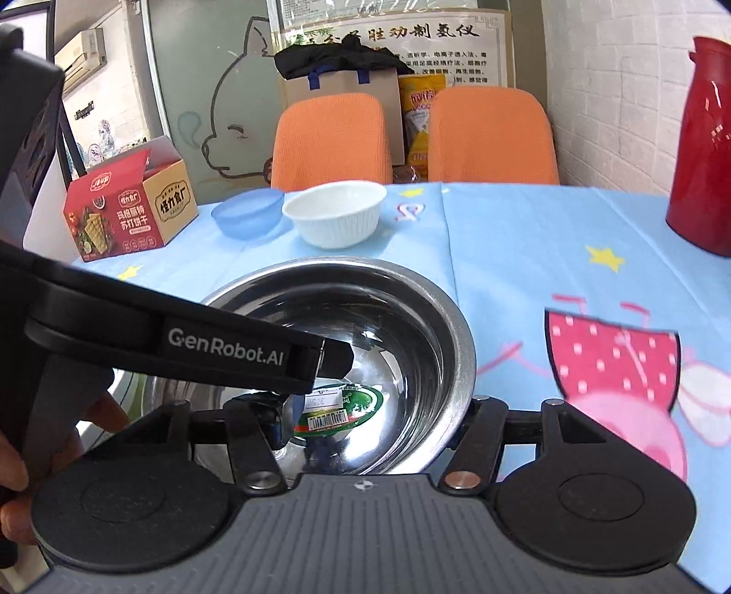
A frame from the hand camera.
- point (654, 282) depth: 25.1 cm
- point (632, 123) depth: 52.8 cm
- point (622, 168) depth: 62.0 cm
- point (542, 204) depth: 41.2 cm
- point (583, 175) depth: 86.6 cm
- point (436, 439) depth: 9.2 cm
